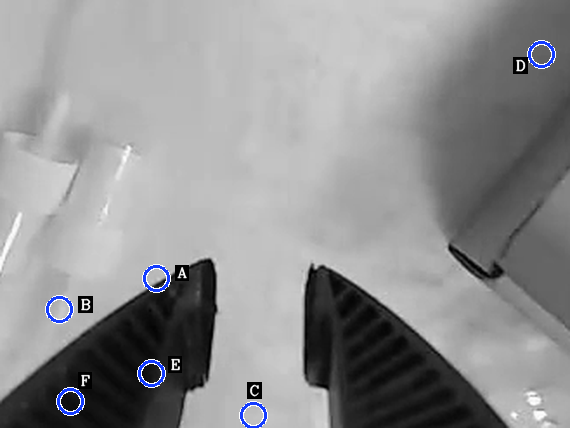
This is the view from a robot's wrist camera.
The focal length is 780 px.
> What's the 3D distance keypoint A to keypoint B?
3.4 cm
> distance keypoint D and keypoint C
14.7 cm
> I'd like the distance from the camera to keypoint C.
25.7 cm
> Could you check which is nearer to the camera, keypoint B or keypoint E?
keypoint E
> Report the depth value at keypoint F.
10.1 cm
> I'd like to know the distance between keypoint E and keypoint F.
1.3 cm
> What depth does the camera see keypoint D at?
24.5 cm
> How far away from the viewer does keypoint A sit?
25.6 cm
